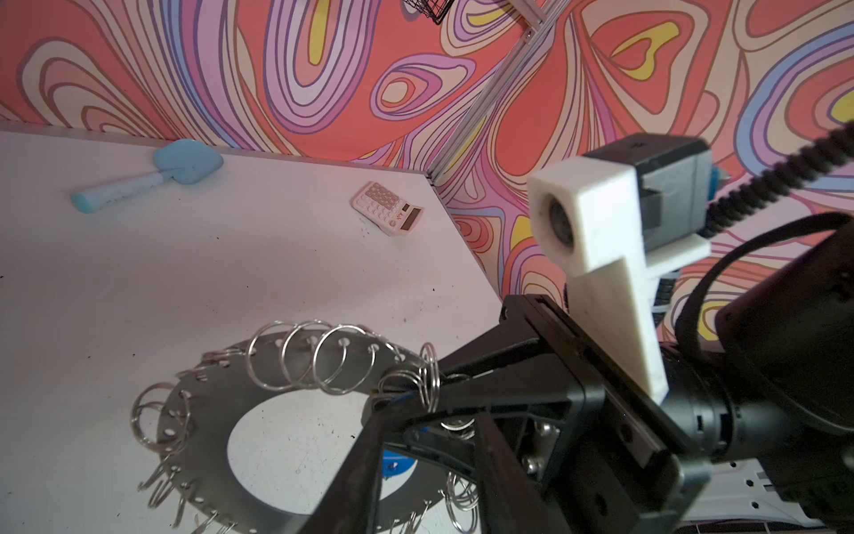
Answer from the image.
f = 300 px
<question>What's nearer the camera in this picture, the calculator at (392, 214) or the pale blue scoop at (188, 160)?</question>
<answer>pale blue scoop</answer>
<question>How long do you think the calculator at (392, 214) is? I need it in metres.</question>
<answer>0.147</answer>
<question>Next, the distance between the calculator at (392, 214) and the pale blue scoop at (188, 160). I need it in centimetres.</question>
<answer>37.0</answer>
